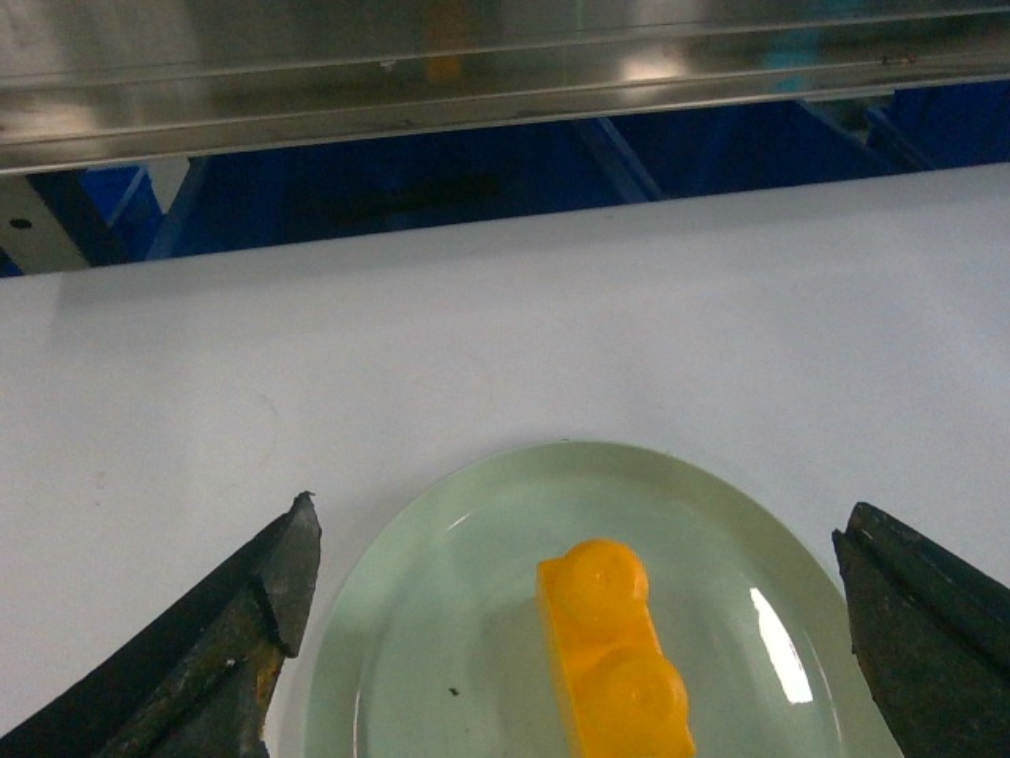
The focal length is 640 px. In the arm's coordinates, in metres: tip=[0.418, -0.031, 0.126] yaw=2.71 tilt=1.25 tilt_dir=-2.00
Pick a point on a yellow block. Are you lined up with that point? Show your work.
Yellow block: at (616, 671)
Where the gripper would land if lowered straight down: (556, 699)
Error right in the image ≈ 0.017 m
Error up in the image ≈ 0.004 m
Image right, in the arm's axes = (cos(yaw), sin(yaw)) = (cos(2.71), sin(2.71)) = (-0.908, 0.418)
Image up, in the arm's axes = (-sin(yaw), cos(yaw)) = (-0.418, -0.908)
Move = error right · image right + error up · image up = 0.017 · (-0.908, 0.418) + 0.004 · (-0.418, -0.908) = (-0.017, 0.003) m
Target = tip + move = (0.418, -0.031) + (-0.017, 0.003) = (0.401, -0.028) m
Distance to move = √((-0.017)² + 0.003²) = 0.017 m
Lined up (within 0.02 m)? 0.017 < 0.02, so yes
